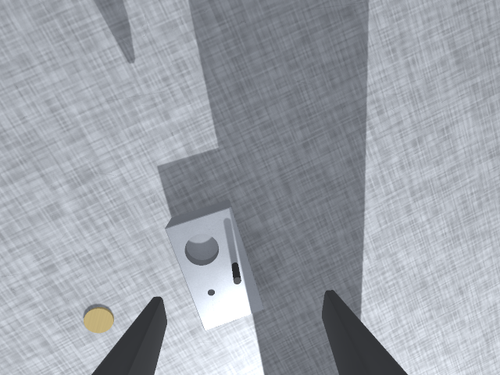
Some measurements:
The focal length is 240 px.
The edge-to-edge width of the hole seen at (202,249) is 2 centimetres.
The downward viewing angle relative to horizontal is 78 degrees.
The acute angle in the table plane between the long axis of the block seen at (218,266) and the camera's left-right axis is 73 degrees.
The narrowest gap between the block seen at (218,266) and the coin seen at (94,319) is 7 centimetres.
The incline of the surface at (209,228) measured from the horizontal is 0 degrees.
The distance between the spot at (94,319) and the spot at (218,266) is 11 centimetres.
